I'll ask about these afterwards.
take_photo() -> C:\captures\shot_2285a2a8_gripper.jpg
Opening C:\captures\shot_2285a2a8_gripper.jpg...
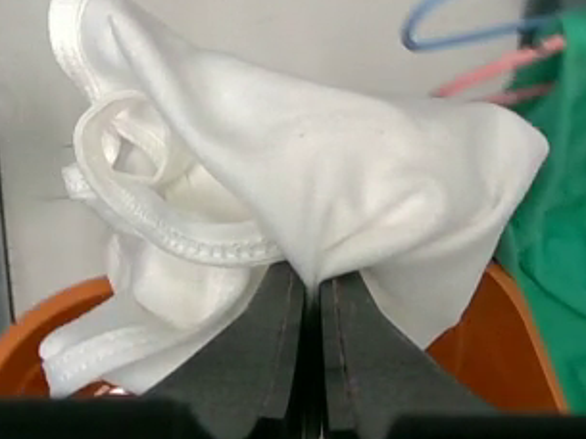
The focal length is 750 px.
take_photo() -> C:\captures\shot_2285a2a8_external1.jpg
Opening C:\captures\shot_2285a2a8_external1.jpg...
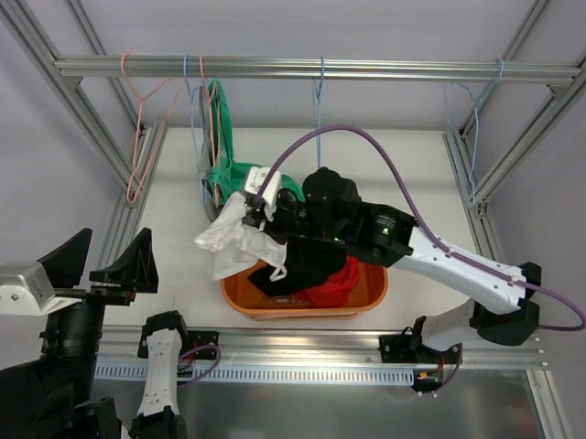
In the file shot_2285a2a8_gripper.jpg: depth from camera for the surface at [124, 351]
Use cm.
14.7 cm

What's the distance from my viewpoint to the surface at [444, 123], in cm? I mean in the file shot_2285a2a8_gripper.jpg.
14.3 cm

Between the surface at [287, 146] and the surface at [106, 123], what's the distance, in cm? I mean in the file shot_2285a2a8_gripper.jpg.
5.2 cm

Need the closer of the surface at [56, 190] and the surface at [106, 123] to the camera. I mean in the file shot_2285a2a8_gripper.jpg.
the surface at [106, 123]

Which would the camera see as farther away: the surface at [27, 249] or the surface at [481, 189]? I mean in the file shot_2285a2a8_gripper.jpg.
the surface at [27, 249]

